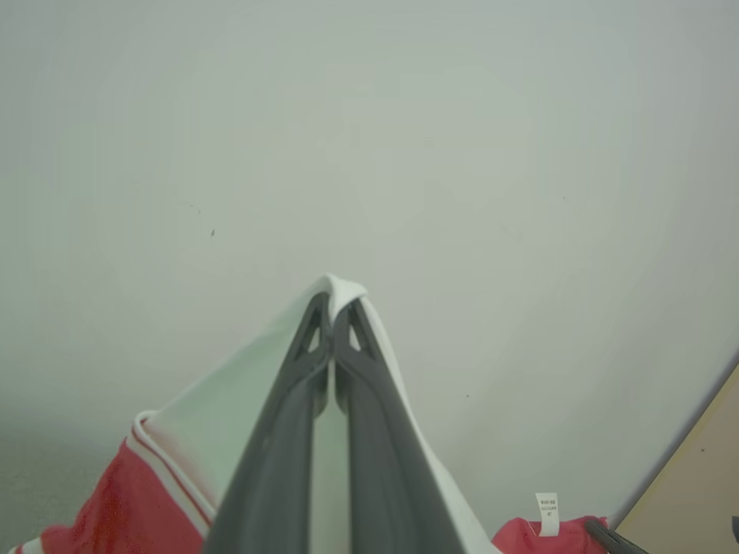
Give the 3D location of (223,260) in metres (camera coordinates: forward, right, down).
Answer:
(0.504, -0.203, -0.023)

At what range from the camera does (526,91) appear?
62.6 centimetres

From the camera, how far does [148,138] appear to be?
0.434m

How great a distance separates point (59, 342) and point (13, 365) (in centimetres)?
6.4

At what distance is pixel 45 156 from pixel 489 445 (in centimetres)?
90.7

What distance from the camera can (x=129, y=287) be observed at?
46.3 cm

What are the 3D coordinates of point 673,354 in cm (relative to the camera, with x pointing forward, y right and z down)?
(96.4, 74.3, 19.0)

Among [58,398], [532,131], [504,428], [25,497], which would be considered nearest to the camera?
[25,497]

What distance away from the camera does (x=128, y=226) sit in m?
0.447

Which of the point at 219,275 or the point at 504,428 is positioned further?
the point at 504,428

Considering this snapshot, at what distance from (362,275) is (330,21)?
1.136 feet

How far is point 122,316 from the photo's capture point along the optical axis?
0.466 metres

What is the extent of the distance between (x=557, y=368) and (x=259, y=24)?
2.686 feet

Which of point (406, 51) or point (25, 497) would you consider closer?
point (25, 497)

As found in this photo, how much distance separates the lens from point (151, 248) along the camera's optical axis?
463mm

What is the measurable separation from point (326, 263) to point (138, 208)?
266 mm

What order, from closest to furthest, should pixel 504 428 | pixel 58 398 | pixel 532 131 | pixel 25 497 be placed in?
1. pixel 25 497
2. pixel 58 398
3. pixel 532 131
4. pixel 504 428

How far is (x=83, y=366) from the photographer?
0.457 meters

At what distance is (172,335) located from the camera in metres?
0.498

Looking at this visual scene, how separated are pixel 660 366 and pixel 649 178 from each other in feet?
1.556

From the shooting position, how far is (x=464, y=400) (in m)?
0.744

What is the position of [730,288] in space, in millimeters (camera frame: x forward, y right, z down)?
(986, 893, 28)
